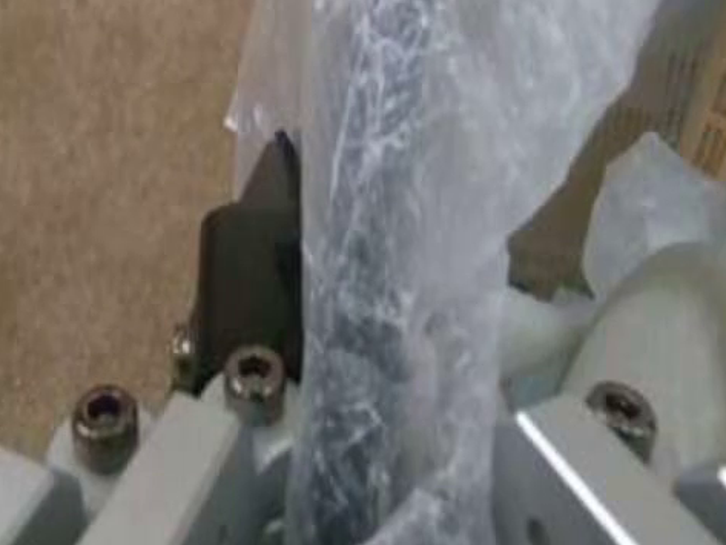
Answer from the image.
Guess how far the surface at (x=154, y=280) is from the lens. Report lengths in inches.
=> Looks like 18.0 inches.
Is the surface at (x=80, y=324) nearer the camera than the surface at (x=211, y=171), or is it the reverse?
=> Looks like the surface at (x=80, y=324).
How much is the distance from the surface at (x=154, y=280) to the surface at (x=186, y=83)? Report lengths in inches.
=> I'd say 5.0 inches.
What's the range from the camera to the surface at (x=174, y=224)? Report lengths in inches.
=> Roughly 18.8 inches from the viewpoint.
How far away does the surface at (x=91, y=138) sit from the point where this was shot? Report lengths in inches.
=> 19.1 inches from the camera.
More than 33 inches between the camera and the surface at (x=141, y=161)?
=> no
